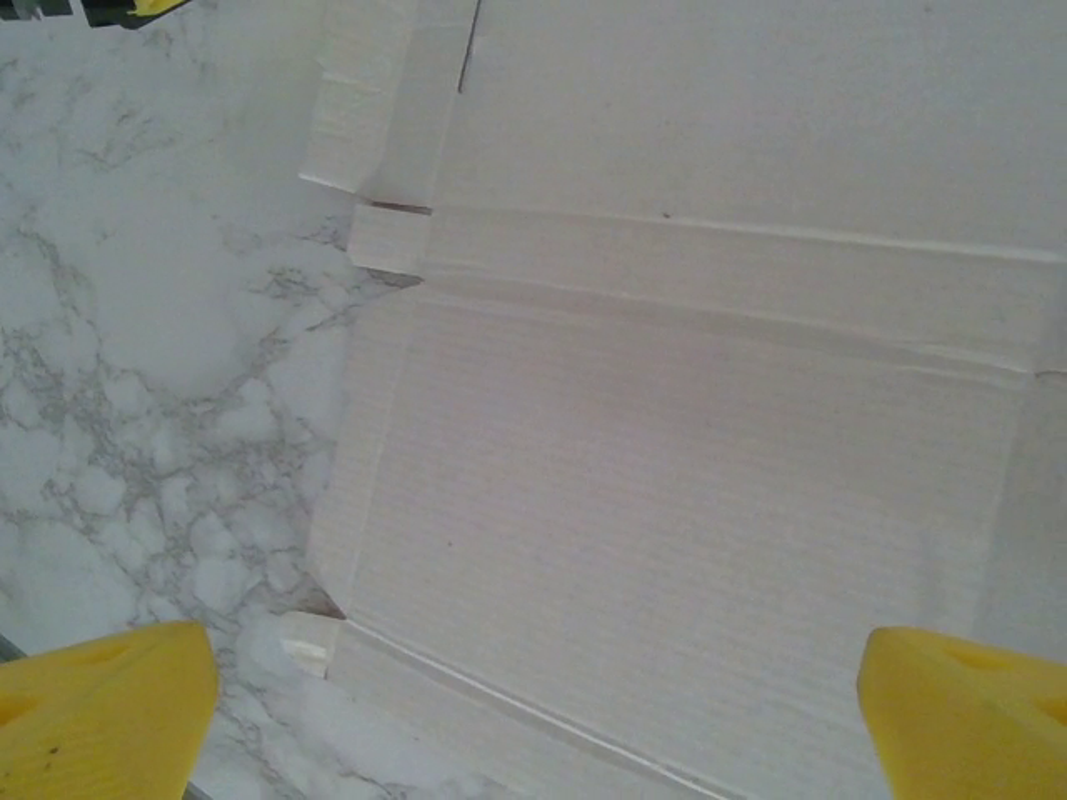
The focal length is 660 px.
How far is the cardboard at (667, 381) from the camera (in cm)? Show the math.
True size ≈ 21.5 cm
Endpoints: (355, 332), (1019, 437)
Size in the image = sqrt((1019 - 355)^2 + (437 - 332)^2) = 672 px
Distance = focal length * true size / size in the image = 660 * 21.5 / 672 = 21.1 cm
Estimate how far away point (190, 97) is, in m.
0.314
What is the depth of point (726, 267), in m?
0.197
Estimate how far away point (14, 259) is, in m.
0.370
